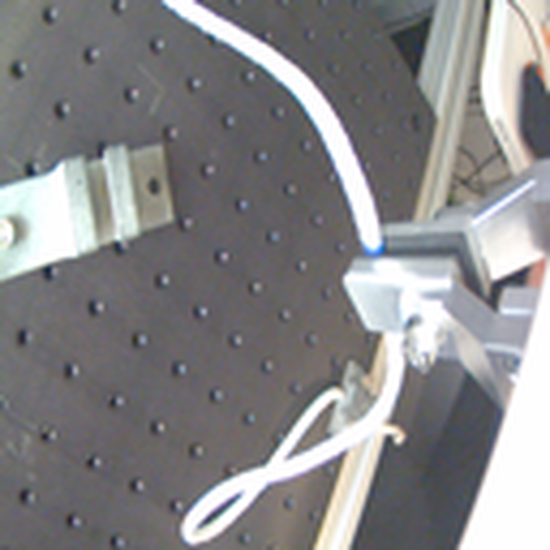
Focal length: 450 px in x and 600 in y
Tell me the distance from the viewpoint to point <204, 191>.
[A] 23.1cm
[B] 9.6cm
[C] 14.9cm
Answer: [A] 23.1cm
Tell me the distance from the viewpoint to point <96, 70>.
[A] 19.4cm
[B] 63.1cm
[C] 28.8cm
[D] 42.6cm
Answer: [A] 19.4cm
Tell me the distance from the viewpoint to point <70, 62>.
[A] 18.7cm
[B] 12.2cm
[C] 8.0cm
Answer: [A] 18.7cm
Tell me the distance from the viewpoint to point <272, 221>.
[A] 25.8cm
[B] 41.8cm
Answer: [A] 25.8cm
